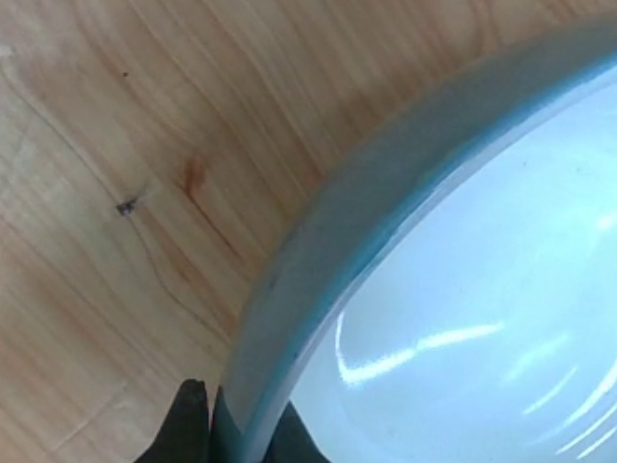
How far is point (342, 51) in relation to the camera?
7.24 inches

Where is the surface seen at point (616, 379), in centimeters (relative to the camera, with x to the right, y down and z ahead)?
(7.4, 3.6, 19.9)

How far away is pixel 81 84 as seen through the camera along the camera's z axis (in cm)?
17.0

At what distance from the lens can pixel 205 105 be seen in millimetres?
178

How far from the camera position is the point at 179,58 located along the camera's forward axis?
17.5 cm

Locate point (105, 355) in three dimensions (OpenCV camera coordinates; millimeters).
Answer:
(-47, 29, 181)

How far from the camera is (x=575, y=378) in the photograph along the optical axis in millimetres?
197

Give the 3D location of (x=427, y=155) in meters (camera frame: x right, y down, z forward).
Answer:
(0.014, -0.009, 0.103)

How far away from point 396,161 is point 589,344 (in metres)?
0.108

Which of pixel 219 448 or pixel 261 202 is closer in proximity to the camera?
pixel 219 448

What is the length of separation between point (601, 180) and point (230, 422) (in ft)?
0.354

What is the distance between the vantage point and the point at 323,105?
185mm

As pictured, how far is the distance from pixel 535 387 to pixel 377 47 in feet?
0.288

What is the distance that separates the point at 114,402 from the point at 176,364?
0.017 m

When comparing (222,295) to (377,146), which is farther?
(222,295)

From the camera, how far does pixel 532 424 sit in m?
0.197

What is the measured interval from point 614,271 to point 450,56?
6.2 cm

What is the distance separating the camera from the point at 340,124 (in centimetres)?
18.7

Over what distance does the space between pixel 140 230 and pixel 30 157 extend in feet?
0.093

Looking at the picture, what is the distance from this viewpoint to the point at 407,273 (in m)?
0.175

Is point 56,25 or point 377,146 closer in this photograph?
point 377,146
